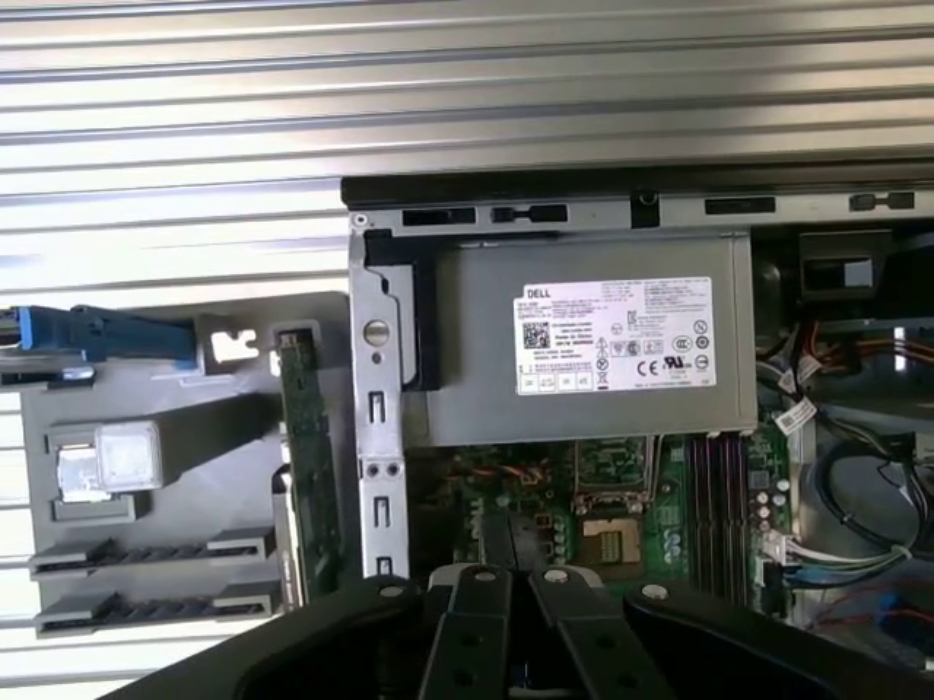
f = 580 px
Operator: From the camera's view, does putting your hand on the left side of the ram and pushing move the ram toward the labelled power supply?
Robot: yes
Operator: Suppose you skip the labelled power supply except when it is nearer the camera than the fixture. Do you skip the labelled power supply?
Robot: no
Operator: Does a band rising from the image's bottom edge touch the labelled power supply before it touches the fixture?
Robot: no
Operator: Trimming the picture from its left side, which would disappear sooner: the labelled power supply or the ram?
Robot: the ram
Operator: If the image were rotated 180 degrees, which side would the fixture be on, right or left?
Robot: right
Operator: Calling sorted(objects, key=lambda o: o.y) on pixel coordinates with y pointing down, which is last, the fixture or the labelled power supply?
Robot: the fixture
